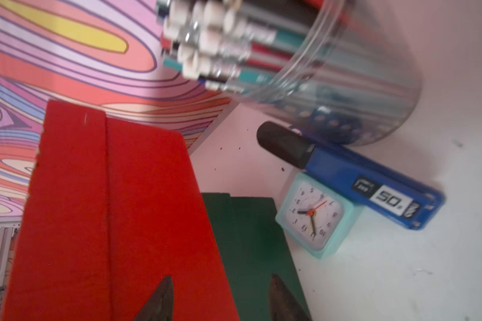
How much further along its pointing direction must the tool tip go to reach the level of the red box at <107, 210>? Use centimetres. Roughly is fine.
I'd say 5cm.
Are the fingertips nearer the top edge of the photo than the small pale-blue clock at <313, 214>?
No.
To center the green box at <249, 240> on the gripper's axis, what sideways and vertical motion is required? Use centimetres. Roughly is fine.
Aligning the claw with the green box at <249, 240> in the gripper's own frame takes 3cm to the right and 6cm down.
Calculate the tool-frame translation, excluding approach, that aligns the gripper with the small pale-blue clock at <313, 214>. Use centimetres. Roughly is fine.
To center the small pale-blue clock at <313, 214> on the tool axis, the gripper moves 9cm to the right and 3cm down.
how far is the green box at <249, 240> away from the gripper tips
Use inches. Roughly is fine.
That's about 4in.
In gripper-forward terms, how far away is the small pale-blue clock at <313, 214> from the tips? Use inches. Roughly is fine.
4in in the pointing direction.
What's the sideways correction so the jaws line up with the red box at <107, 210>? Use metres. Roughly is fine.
Roughly 0.08m to the left for the red box at <107, 210>.
